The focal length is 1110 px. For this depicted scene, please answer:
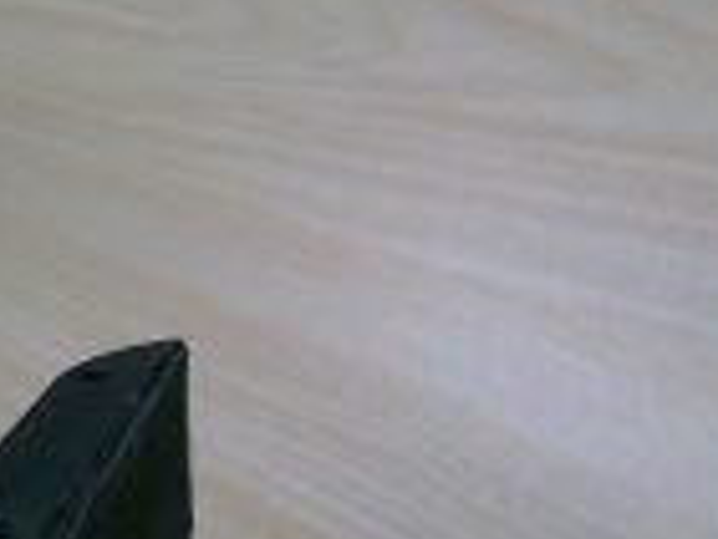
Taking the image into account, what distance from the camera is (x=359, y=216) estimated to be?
218 millimetres

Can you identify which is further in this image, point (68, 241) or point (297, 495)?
point (68, 241)

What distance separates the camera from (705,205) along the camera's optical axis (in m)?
0.188

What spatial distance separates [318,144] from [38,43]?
109 mm

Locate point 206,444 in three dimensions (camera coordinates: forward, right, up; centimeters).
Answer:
(19.9, -2.7, -3.2)

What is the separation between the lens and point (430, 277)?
0.662ft

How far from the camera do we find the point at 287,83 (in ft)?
0.825

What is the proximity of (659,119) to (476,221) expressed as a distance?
0.126ft

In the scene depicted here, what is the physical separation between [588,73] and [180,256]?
0.296 ft

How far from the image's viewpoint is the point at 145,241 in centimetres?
23.9

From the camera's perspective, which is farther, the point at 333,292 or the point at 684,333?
the point at 333,292

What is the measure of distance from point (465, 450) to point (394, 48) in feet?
0.336

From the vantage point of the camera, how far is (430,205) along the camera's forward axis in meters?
0.213

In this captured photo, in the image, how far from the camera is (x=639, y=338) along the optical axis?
6.98 inches

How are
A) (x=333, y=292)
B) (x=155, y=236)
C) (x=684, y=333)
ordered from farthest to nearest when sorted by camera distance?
(x=155, y=236) → (x=333, y=292) → (x=684, y=333)

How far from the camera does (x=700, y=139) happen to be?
0.197 m

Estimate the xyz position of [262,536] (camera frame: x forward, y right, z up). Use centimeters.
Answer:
(18.3, -1.6, -4.5)

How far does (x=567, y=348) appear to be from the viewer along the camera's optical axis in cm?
18.1

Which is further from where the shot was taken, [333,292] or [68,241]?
[68,241]

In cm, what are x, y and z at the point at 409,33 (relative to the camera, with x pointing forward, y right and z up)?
(24.5, 1.1, 5.1)

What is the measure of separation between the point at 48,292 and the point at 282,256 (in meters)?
0.057

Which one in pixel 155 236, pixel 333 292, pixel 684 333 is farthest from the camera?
pixel 155 236

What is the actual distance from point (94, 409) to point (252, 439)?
4.35 inches
